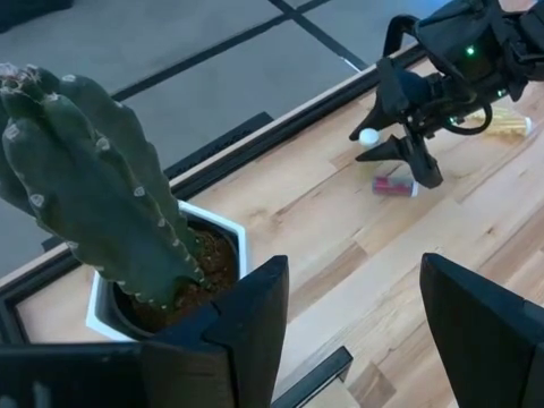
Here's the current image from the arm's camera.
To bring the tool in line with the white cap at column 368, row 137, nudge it right.
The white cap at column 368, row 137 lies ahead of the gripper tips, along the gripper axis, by 0.41m.
